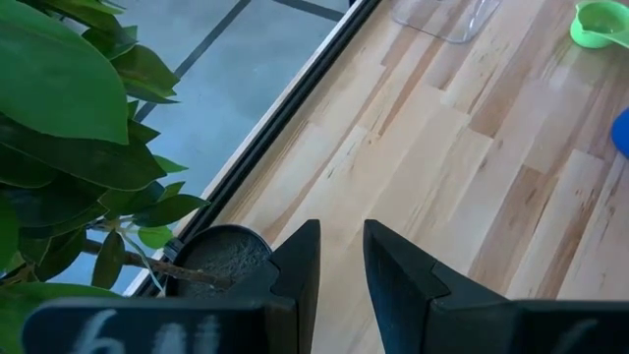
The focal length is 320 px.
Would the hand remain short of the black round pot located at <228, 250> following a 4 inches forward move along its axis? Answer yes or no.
yes
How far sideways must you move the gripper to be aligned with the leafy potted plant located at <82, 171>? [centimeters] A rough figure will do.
left: 8 centimeters
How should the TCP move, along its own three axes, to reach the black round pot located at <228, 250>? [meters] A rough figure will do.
left: 0.11 meters / down: 0.14 meters / forward: 0.21 meters
